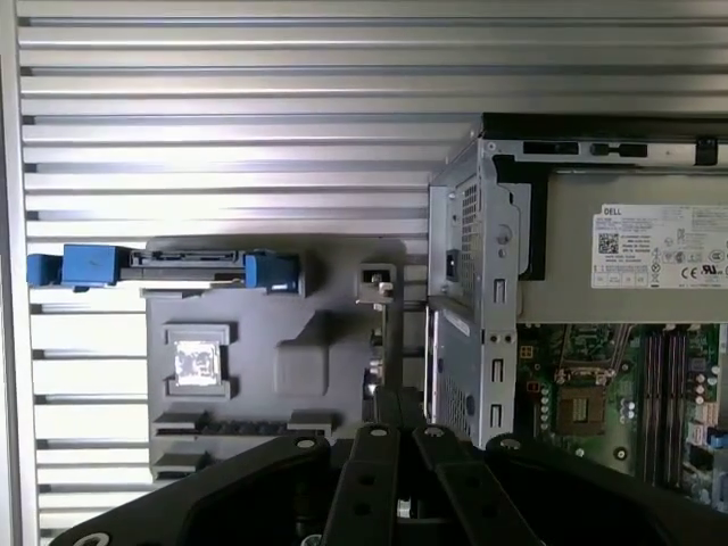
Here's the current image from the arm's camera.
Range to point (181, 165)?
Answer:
37.6 cm
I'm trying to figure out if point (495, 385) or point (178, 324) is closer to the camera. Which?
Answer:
point (495, 385)
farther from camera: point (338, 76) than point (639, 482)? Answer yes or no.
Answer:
yes
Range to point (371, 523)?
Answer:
7.4 cm
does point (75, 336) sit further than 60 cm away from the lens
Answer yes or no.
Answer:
no
